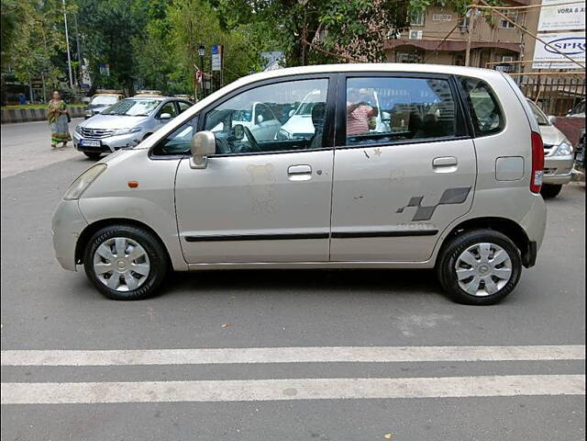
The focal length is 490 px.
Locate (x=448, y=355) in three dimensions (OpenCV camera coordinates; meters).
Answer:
(1.06, 0.92, 3.36)

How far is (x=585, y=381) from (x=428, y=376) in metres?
0.94

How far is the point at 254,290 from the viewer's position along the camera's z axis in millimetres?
4379

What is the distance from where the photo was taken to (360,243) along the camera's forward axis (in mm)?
4016

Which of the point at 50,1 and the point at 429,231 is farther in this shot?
the point at 429,231

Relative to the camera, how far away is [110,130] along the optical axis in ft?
41.0

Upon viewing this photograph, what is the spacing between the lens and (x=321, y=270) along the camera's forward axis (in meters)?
4.87

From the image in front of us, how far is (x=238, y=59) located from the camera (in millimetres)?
34250

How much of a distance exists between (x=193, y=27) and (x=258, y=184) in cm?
2915

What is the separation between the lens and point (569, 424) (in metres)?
2.65

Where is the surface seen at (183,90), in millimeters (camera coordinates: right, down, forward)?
(-11350, -13440, 50594)

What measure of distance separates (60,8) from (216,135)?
163 centimetres

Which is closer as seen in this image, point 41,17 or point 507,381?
point 41,17

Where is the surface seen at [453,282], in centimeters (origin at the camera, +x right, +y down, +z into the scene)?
(134, 52, 408)

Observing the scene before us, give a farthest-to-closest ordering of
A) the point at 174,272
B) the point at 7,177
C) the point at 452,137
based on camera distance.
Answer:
the point at 7,177
the point at 174,272
the point at 452,137

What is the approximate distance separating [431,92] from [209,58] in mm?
30037

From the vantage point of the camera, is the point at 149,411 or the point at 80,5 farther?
the point at 80,5

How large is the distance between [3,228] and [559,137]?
893cm

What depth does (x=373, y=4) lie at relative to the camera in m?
10.6

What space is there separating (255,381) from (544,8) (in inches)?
616

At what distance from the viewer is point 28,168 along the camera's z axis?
1089cm

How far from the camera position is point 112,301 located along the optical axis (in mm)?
4148

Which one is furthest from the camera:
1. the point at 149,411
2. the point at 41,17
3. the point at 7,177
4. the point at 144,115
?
the point at 144,115
